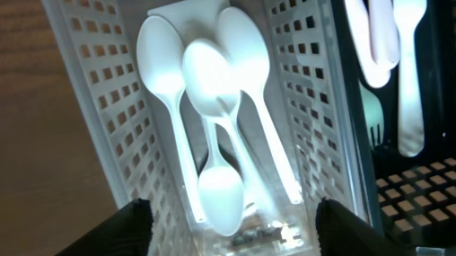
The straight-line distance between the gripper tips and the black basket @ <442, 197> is eighteen centimetres.
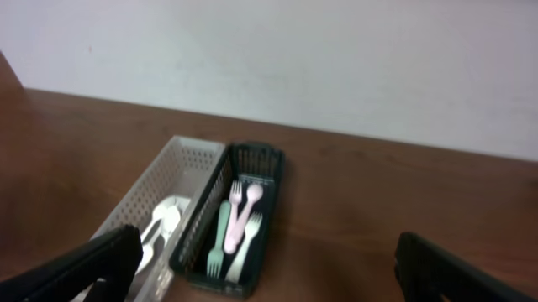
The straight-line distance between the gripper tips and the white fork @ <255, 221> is forty-four centimetres.
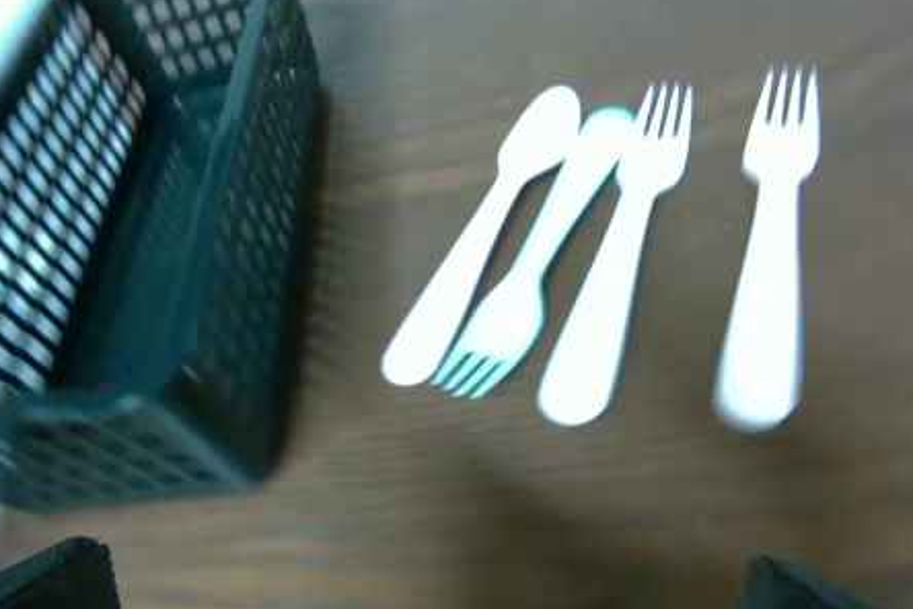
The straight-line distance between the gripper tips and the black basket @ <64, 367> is twenty-five centimetres.
